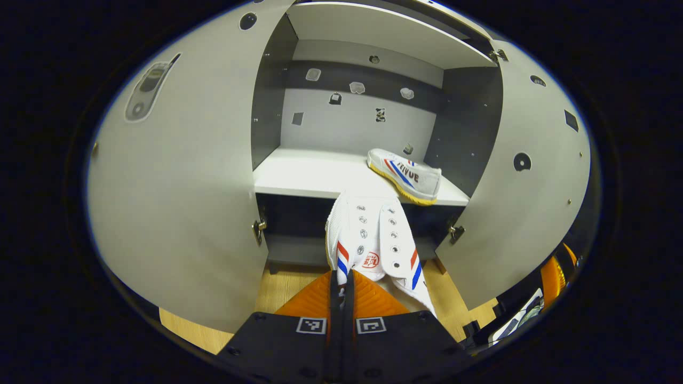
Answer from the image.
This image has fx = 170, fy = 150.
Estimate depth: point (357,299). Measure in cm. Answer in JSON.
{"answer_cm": 8.8}
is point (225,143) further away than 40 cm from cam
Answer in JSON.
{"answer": false}
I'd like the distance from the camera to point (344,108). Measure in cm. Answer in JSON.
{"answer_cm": 45.9}
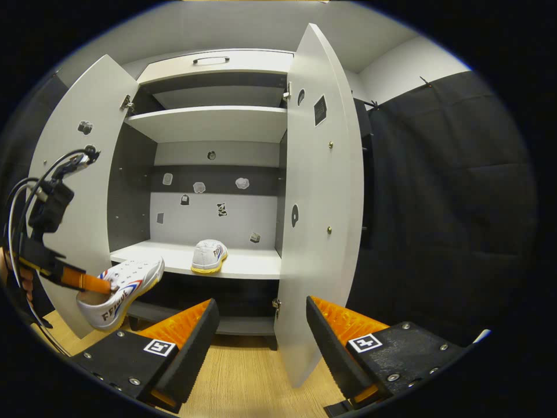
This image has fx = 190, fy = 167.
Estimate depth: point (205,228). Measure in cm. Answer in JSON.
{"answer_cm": 63.9}
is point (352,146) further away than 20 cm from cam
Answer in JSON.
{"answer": false}
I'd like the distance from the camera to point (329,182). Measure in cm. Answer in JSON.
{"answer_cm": 19.0}
